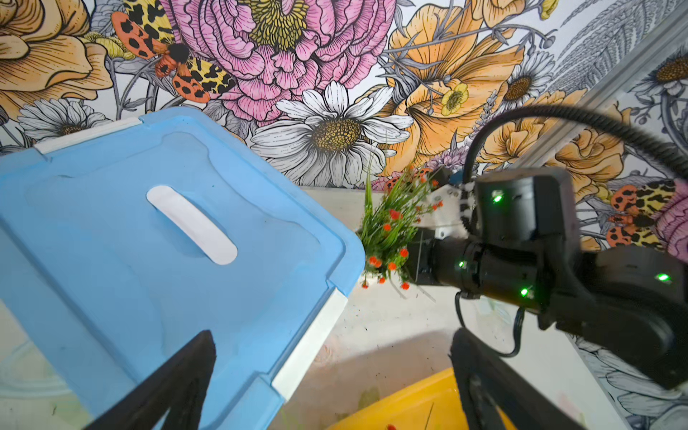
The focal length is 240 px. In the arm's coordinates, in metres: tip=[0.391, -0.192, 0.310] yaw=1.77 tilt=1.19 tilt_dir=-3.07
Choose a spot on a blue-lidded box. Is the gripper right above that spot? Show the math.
Blue-lidded box: at (149, 230)
Where the gripper would land: (289, 384)
Gap right in the picture ≈ -0.144 m
Gap up in the picture ≈ 0.110 m
Picture right, in the arm's axes = (cos(yaw), sin(yaw)) = (cos(1.77), sin(1.77)) = (-0.198, 0.980)
Picture up, in the arm's axes = (-sin(yaw), cos(yaw)) = (-0.980, -0.198)
Move = gap right * picture right + gap up * picture up = -0.144 * (-0.198, 0.980) + 0.110 * (-0.980, -0.198) = (-0.079, -0.163) m
Goal = tip + move = (0.391, -0.192) + (-0.079, -0.163) = (0.312, -0.355) m
Distance to move = sqrt((-0.079)^2 + (-0.163)^2) = 0.181 m
Lined up (within 0.02 m)? 0.181 >= 0.02, so no
